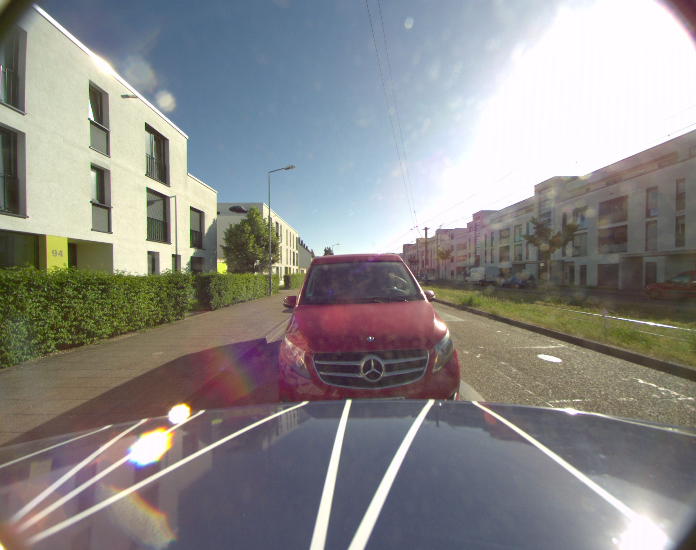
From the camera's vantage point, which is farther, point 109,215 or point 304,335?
point 109,215

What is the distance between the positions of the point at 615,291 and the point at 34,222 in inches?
1312

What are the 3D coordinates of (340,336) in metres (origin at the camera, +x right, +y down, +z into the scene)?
(-0.09, 0.58, 2.42)

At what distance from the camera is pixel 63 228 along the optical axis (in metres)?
7.64

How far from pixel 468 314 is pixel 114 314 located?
1043cm

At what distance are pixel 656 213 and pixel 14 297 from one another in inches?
1368

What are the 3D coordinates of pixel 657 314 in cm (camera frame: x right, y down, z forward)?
(1167, 138, 926)

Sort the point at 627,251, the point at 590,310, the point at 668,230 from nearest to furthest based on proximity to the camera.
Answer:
the point at 590,310, the point at 668,230, the point at 627,251

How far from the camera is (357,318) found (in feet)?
9.09

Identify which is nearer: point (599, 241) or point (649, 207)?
point (649, 207)

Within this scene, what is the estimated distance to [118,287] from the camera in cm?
549

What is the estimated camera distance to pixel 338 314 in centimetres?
292

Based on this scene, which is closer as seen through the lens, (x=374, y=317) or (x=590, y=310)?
(x=374, y=317)

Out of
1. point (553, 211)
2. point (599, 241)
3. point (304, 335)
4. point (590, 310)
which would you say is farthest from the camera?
point (553, 211)

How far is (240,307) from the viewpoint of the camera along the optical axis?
11.7m

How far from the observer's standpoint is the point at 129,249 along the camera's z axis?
9942mm

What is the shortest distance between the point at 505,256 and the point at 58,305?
46.1m

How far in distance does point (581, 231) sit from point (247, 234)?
33413mm

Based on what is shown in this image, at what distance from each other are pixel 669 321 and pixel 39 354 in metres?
16.4

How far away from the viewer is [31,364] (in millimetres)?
4080

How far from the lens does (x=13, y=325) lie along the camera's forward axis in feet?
12.4

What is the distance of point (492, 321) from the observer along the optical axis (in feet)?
25.2

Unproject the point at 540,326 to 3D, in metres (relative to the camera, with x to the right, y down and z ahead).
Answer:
(4.87, 1.25, 6.21)
